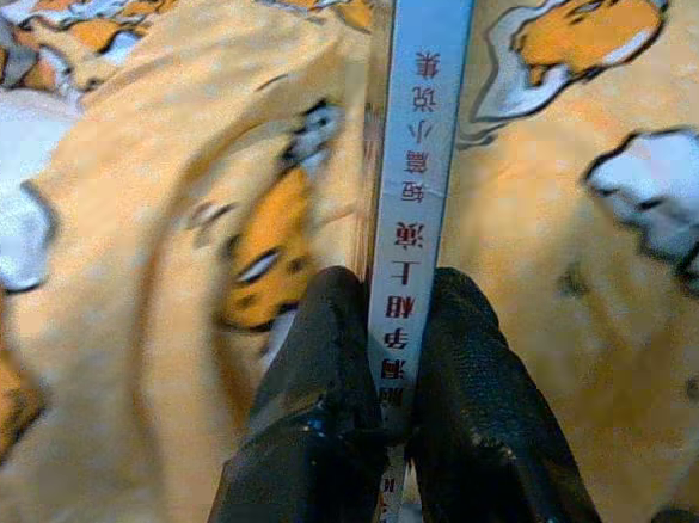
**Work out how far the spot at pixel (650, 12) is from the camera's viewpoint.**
About 36.0 cm

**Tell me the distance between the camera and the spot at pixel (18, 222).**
About 35.0 cm

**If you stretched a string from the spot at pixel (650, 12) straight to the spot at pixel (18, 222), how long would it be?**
About 49.5 cm

